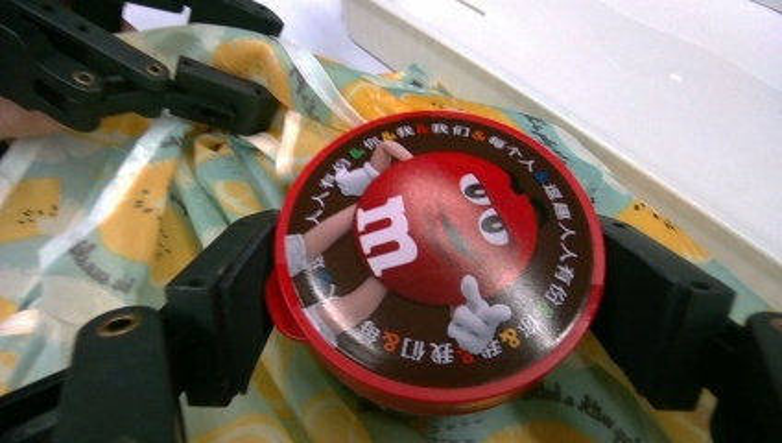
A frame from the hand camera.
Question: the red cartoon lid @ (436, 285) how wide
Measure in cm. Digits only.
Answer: 6.4

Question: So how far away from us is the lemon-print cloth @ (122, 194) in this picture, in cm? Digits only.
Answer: 12.0

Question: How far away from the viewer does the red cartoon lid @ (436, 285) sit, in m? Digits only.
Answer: 0.076

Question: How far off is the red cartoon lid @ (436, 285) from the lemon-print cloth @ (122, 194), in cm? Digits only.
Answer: 10.2

